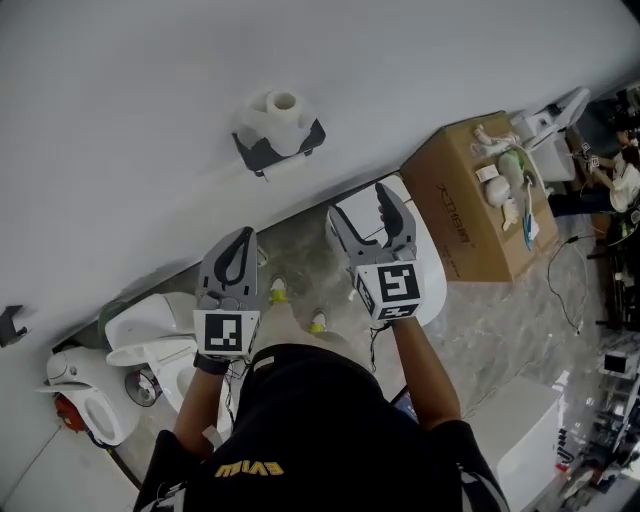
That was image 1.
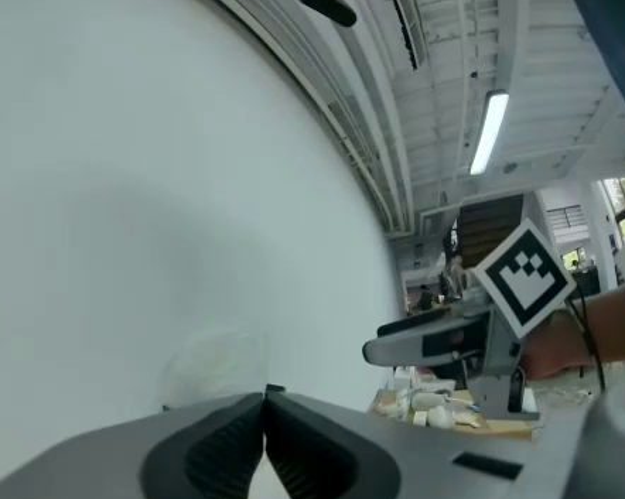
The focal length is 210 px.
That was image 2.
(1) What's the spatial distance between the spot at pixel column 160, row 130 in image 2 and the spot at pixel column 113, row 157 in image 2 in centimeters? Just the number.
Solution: 11.4
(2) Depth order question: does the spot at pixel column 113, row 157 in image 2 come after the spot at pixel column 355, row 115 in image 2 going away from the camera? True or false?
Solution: False.
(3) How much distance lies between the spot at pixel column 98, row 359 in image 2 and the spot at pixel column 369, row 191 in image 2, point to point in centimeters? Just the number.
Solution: 260.4
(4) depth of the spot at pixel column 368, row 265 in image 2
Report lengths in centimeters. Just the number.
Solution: 148.0
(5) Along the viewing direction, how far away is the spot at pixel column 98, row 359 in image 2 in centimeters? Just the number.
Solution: 13.7
